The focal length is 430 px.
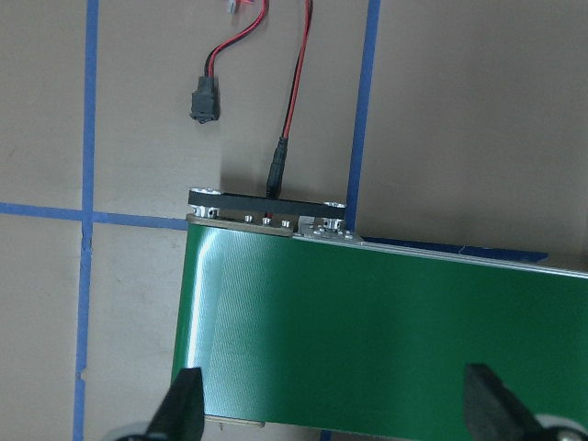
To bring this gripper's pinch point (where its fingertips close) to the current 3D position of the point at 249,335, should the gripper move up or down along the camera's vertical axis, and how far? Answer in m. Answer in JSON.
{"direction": "down", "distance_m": 0.030}

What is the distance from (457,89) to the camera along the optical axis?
376 mm

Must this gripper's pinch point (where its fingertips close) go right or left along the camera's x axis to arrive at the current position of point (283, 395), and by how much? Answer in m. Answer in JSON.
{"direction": "left", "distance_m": 0.023}

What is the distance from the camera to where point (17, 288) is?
0.397 metres

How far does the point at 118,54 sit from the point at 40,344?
27.9cm

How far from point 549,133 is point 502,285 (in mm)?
157

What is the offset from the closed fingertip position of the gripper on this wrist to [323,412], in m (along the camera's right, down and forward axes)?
(0.009, 0.092, 0.174)

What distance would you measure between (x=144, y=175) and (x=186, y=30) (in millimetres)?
131

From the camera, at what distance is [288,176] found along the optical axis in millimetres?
384

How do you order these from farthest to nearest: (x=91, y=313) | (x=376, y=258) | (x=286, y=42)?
(x=91, y=313) → (x=286, y=42) → (x=376, y=258)

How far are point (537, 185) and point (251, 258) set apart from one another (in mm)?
269

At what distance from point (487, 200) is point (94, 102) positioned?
1.191 ft

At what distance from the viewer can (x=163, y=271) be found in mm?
395

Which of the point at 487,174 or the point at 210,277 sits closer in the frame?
the point at 210,277

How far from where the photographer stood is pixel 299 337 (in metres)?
0.328

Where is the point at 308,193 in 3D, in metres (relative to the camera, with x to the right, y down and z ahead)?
(0.011, -0.026, 0.386)

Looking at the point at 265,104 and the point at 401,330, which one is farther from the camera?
the point at 265,104

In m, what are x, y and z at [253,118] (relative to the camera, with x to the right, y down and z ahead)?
(-0.039, -0.093, 0.378)

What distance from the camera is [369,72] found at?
1.226 ft

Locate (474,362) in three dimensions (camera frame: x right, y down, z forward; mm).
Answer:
(140, 111, 336)

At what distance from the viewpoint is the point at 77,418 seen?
0.413 meters

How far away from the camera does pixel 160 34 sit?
369mm

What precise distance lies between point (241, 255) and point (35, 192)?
0.695 feet

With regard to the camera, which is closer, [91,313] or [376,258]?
[376,258]

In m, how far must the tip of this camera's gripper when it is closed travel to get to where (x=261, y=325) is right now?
0.173

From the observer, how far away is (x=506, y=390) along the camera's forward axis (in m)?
0.124

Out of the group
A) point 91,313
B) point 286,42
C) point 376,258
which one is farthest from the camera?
point 91,313
